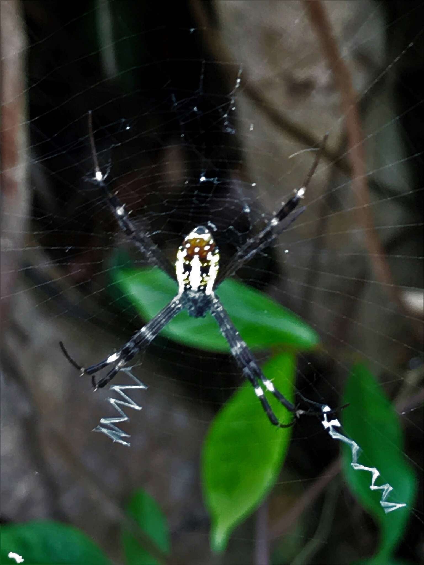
Prompt: Tell me the distance between the camera and the green leaf at pixel (205, 330). Report lengths in cm. Number only.
Response: 14.1

Prompt: what depth is the spider at
Report lengths in cm. Number only.
Response: 14.9

Prompt: In the actual world, the spider at pixel (199, 288) is how far from the green leaf at pixel (205, 330), in cm? Number only.
Response: 1.1

Prompt: At what distance from the camera does the surface at (373, 16) appear, in cm? Number only.
Response: 15.3

Prompt: What depth does the camera see the surface at (301, 116) at, in cm? Number only.
Response: 16.1

Prompt: What distance is the surface at (308, 263) from the camera at, in cm? Number only.
Response: 16.9

Prompt: Let me know the depth of the surface at (298, 267). Report lengths in cm. Number only.
Response: 16.9

